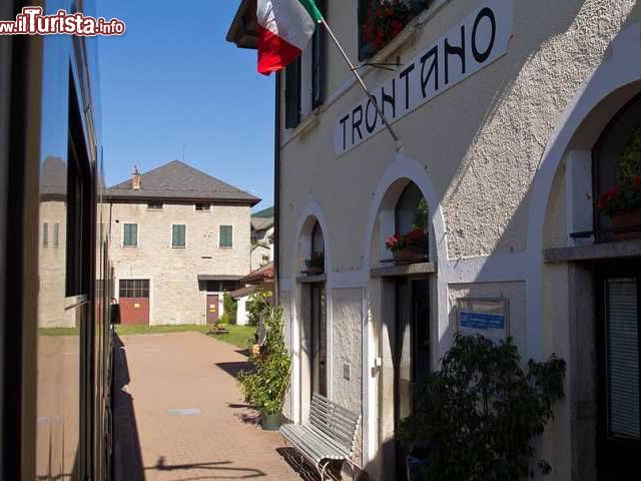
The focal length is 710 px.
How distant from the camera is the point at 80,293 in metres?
2.39

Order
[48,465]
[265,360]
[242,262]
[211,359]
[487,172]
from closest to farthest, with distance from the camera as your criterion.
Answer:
[48,465], [487,172], [265,360], [211,359], [242,262]

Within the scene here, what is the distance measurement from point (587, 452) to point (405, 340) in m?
3.04

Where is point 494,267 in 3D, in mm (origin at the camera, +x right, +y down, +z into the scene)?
(1197, 183, 4894)

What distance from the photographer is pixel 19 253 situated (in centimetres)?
78

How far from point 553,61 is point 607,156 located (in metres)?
0.69

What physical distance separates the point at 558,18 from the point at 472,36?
1.13m

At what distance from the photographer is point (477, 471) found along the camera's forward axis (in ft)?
13.8

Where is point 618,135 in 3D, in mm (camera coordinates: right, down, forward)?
(1690, -594, 4016)

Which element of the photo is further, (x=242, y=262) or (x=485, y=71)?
(x=242, y=262)

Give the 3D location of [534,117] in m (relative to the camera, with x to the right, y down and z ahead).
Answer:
(1.35, -0.78, 4.48)

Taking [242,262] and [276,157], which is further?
[242,262]

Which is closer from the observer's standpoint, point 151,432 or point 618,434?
point 618,434

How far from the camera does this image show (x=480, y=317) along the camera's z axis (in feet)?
16.5

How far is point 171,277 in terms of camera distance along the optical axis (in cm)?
4050

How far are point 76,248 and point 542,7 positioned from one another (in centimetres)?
335

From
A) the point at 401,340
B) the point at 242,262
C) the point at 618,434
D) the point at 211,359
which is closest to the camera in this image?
the point at 618,434

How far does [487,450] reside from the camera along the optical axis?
4.19m

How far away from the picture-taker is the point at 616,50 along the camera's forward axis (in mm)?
3724

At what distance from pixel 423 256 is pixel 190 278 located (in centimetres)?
3563

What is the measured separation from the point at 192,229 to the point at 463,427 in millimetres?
37861

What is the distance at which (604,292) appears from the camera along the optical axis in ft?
13.3

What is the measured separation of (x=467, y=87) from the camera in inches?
213
